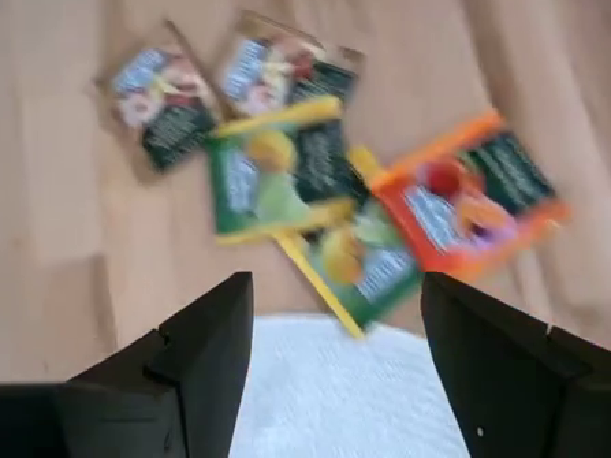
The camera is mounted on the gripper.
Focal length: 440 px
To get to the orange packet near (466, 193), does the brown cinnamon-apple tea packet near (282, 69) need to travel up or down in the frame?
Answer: down
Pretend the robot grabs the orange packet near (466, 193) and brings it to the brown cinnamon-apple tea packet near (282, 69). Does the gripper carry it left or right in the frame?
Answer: left
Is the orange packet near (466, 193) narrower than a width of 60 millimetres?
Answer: no
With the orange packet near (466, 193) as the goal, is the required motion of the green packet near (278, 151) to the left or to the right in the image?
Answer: right
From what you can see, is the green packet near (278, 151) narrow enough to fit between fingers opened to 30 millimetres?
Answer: no
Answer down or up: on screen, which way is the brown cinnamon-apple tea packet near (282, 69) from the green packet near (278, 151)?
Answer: up
